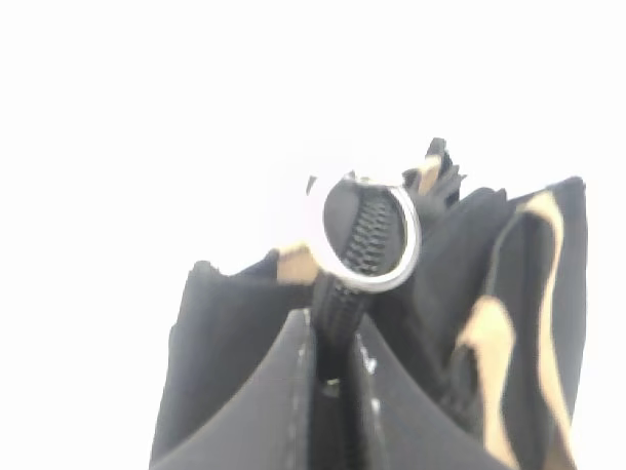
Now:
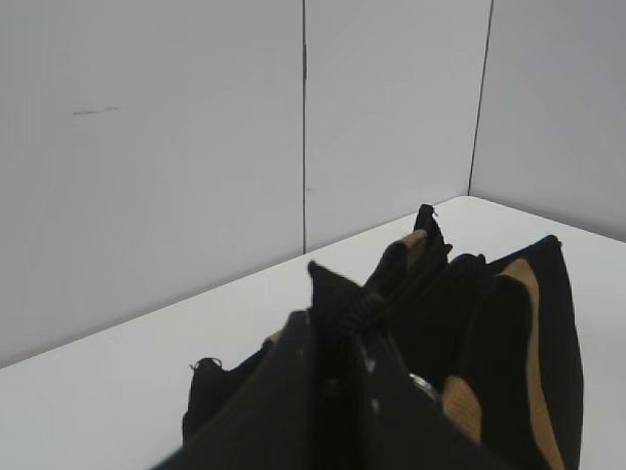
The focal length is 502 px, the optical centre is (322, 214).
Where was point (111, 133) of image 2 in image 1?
out of view
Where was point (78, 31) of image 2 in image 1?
out of view
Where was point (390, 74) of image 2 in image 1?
out of view
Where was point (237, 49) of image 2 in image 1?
out of view
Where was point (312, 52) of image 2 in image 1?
out of view
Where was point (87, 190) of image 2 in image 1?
out of view
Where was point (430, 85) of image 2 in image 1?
out of view
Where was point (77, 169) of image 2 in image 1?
out of view
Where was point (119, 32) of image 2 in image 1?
out of view
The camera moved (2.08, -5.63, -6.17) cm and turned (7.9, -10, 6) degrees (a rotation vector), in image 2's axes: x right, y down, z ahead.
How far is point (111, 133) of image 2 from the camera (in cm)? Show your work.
In image 1: out of view, so can't triangulate
Estimated depth ≈ 49.1 cm
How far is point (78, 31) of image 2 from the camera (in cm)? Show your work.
In image 1: out of view, so can't triangulate
Estimated depth ≈ 44.7 cm
